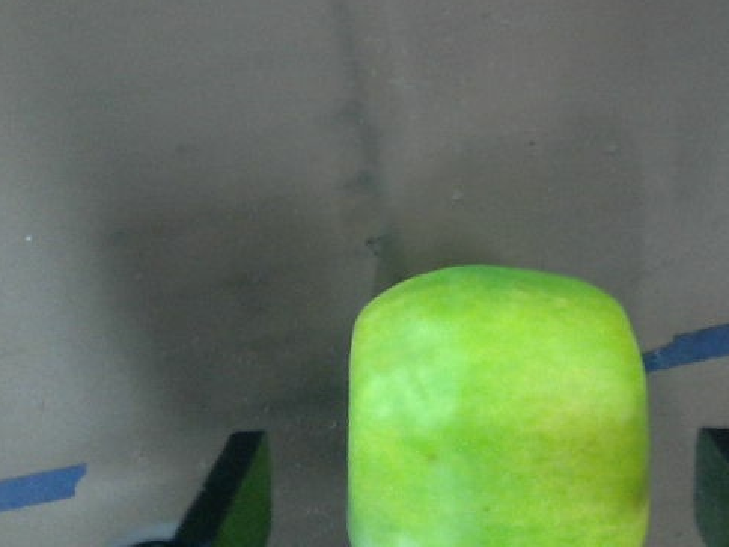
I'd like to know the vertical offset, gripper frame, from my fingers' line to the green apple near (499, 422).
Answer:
1 centimetre up
